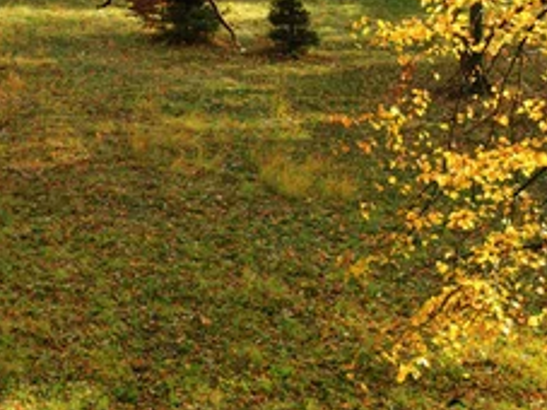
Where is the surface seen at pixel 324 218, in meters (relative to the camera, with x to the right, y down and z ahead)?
(0.70, 0.17, 14.24)

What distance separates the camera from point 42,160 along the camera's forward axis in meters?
14.2

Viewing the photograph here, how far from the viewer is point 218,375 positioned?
10311 millimetres

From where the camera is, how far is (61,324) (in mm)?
10577

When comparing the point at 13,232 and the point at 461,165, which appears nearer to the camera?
the point at 461,165

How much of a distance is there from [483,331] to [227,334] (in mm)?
3016

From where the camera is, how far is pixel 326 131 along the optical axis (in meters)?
17.0

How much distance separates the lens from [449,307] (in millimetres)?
8779

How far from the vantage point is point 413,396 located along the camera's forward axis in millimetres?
10663

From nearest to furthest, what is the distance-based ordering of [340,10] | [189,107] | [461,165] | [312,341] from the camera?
1. [461,165]
2. [312,341]
3. [189,107]
4. [340,10]

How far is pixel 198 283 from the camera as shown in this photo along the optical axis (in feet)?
39.0

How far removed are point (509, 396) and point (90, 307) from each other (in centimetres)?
453

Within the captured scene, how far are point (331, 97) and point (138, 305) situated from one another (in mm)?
8239

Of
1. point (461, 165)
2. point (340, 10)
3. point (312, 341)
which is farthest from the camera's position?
point (340, 10)

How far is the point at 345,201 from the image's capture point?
1482 centimetres

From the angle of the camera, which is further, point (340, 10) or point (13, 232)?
point (340, 10)

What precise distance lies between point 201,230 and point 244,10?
40.0ft

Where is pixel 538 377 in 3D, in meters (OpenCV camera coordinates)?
(2.84, 1.84, 11.35)

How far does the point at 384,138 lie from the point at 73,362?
8504 mm

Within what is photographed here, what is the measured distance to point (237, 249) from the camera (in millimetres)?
12855

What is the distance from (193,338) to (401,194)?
5491 mm

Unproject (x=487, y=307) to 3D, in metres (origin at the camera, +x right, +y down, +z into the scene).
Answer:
(1.85, 0.87, 9.04)

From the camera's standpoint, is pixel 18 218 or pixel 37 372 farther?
pixel 18 218
